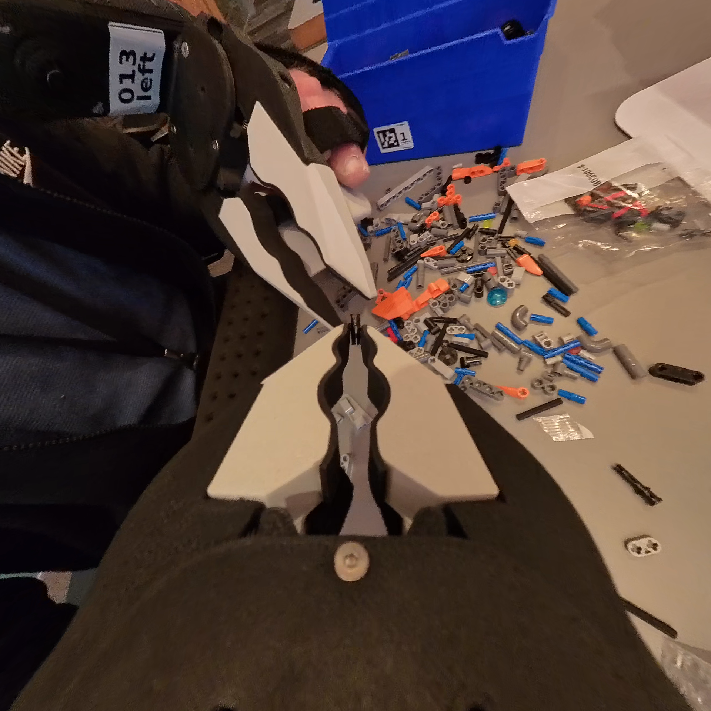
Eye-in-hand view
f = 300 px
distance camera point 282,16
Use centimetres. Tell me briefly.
From where the picture was taken, point 282,16 is about 284.5 centimetres away.
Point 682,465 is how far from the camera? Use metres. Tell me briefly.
In camera coordinates, point 682,465 has a depth of 0.175 metres.
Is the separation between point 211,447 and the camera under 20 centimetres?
Yes
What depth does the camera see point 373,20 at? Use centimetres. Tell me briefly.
The depth of point 373,20 is 39.4 centimetres.
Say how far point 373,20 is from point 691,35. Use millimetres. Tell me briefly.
The straight-line distance between point 373,20 and point 691,35 is 345 millimetres.
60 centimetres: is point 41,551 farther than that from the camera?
No
